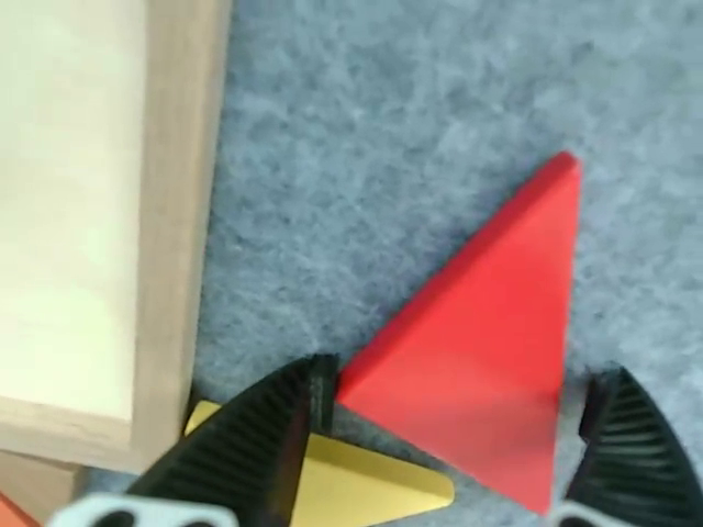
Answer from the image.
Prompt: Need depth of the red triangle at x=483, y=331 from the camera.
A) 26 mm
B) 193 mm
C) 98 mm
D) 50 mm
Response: C) 98 mm

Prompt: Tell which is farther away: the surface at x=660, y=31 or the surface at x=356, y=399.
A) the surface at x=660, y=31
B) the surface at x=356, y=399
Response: B) the surface at x=356, y=399

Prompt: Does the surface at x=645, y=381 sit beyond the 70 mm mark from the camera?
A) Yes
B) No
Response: A) Yes

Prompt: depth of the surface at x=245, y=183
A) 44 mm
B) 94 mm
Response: B) 94 mm

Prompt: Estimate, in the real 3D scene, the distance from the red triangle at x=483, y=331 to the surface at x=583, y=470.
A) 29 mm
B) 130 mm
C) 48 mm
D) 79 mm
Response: A) 29 mm

